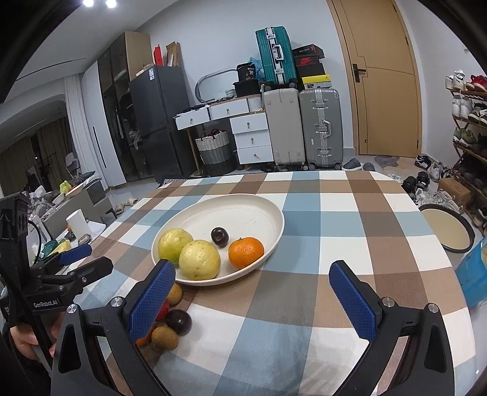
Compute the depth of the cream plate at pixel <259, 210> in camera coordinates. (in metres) 0.305 metres
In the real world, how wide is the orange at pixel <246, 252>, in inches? 1.6 inches
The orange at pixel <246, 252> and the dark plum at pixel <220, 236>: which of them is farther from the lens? the dark plum
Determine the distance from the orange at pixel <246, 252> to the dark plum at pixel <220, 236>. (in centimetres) 6.8 centimetres
